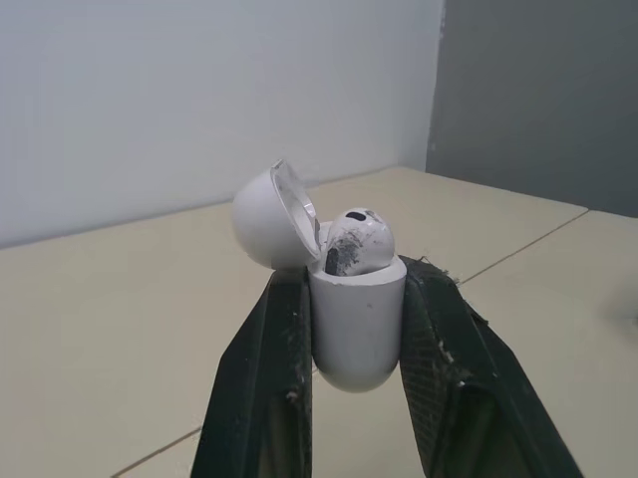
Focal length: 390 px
Does the point at column 425, row 132 fall at a range of less than 20 inches from the camera? No
Tell me how far into the scene the point at column 333, row 297 sits, measured from the camera. Round it. Don't use digits. Three inches
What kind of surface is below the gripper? It is a pale beige, flat surface with a dark seam line.
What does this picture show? A dark two-fingered gripper holds an open white earbud case with an earbud visible inside, above a pale tabletop.
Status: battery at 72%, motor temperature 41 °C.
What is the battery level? 72%
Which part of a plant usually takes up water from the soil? The roots
Could you figure out which of the point at column 495, row 263 and the point at column 308, row 199 is farther away? The point at column 495, row 263
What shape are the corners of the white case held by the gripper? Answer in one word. Rounded
